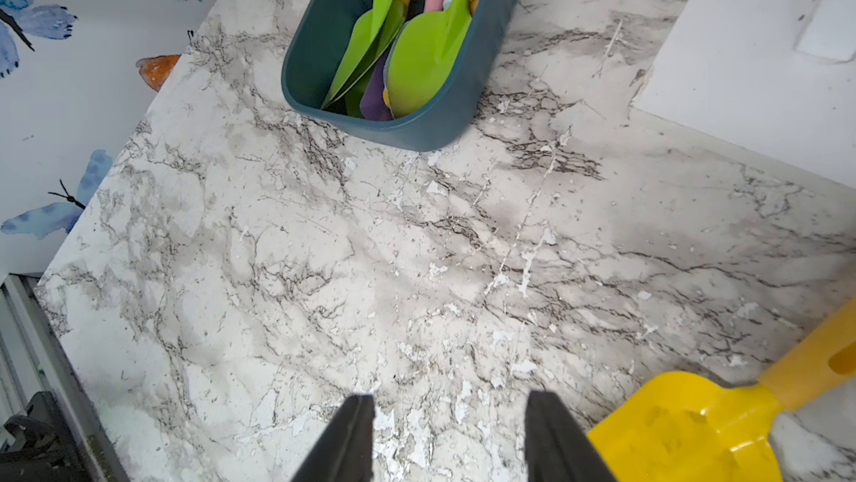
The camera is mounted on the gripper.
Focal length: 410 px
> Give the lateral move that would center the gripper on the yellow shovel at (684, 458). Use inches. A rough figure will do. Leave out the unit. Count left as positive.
-5
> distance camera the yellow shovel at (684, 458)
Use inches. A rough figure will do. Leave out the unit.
8
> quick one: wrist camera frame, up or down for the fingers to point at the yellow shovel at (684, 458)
down
